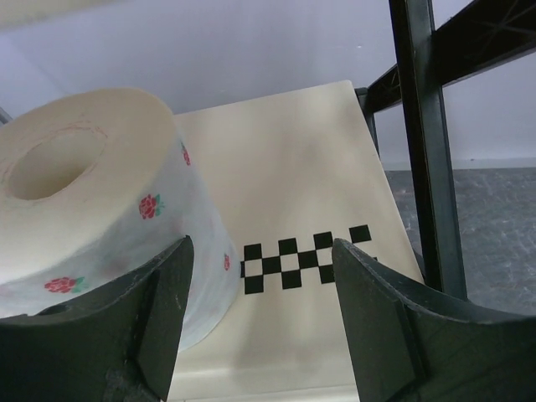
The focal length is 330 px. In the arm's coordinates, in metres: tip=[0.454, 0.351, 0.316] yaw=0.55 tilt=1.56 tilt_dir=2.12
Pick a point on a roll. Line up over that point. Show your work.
Roll: pixel (103, 188)
Where the gripper would land: (285, 303)
Error right in the image ≈ -0.048 m
Error up in the image ≈ 0.001 m
Image right, in the arm's axes = (cos(yaw), sin(yaw)) = (cos(0.55), sin(0.55)) = (0.853, 0.523)
Image up, in the arm's axes = (-sin(yaw), cos(yaw)) = (-0.523, 0.853)
Move = error right · image right + error up · image up = -0.048 · (0.853, 0.523) + 0.001 · (-0.523, 0.853) = (-0.041, -0.024) m
Goal = tip + move = (0.454, 0.351) + (-0.041, -0.024) = (0.413, 0.327) m
Length of the move = √((-0.041)² + (-0.024)²) = 0.048 m
Lined up before moving (within 0.02 m)? 0.048 ≥ 0.02, so no
